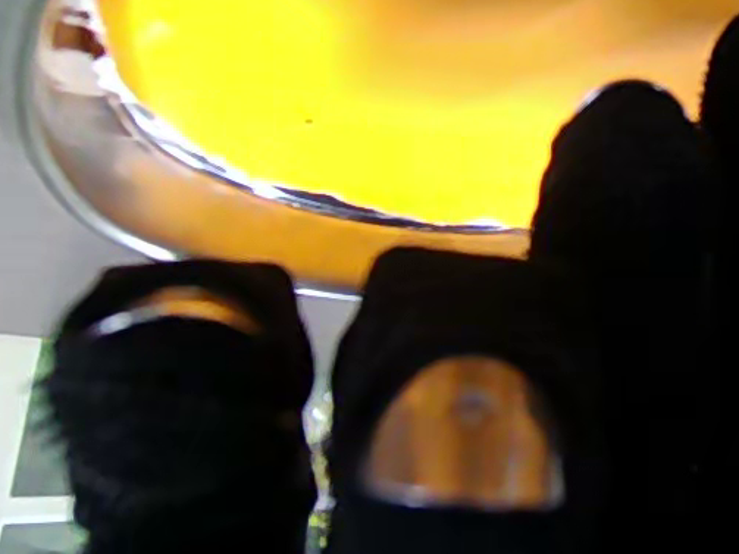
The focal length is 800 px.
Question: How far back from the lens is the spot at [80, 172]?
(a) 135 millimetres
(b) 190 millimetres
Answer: a

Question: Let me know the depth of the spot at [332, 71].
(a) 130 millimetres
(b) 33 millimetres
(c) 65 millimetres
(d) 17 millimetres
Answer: a

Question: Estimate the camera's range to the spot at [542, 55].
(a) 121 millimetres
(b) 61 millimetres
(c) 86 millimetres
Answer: a

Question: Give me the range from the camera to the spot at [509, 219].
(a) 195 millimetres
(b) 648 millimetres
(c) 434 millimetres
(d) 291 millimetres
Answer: a

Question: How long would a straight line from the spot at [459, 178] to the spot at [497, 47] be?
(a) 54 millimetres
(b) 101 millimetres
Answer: a

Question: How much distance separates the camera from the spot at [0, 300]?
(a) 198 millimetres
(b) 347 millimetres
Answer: b

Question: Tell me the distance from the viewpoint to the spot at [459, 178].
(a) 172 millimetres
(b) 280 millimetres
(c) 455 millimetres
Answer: a

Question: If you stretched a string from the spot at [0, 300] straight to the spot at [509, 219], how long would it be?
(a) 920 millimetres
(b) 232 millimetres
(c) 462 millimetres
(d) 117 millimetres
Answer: b

